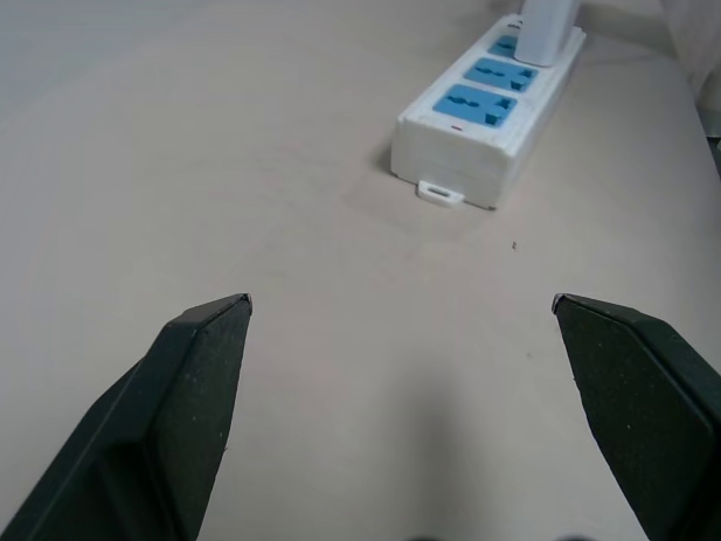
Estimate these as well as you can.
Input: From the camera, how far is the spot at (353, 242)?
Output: 20 centimetres
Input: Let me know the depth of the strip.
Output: 21 centimetres
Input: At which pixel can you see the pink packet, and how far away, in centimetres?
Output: I don't see any pink packet in this image.
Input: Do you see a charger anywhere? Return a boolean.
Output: true
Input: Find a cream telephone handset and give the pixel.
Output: No cream telephone handset in view, so I can't say.
